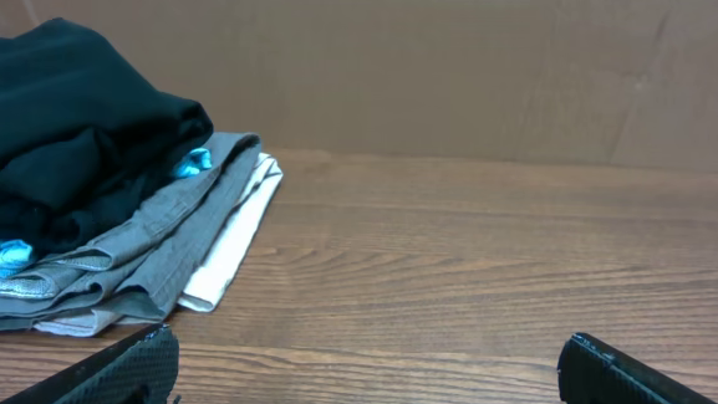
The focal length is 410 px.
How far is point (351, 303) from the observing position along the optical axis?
343mm

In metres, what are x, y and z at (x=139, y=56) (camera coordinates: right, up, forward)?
(-0.298, 0.198, 0.558)

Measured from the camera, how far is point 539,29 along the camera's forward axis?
0.517 meters

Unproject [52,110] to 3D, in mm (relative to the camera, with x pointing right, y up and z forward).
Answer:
(-210, 63, 282)

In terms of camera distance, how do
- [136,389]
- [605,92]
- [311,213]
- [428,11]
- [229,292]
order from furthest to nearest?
[605,92]
[428,11]
[311,213]
[229,292]
[136,389]

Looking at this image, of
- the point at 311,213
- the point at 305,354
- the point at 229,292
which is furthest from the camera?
the point at 311,213

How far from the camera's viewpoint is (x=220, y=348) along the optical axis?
0.980ft

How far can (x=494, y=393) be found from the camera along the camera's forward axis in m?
0.272

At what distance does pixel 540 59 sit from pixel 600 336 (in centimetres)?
37.6

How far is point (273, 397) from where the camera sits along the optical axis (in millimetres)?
266

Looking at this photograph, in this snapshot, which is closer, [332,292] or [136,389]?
[136,389]

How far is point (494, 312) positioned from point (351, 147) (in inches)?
13.88

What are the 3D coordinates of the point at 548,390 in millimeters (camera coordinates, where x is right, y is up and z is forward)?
(132, -132, 274)

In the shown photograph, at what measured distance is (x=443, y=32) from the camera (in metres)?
0.524

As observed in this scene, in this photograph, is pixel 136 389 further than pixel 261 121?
No

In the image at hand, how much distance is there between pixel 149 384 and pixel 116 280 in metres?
0.232

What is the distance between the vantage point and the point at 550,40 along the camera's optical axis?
1.717 feet

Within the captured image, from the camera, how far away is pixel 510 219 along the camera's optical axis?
470mm

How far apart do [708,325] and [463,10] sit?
1.395 feet

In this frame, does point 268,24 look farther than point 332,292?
Yes

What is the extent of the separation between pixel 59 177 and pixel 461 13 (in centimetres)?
46.4

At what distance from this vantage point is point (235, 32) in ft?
1.757

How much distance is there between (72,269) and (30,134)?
0.093 meters
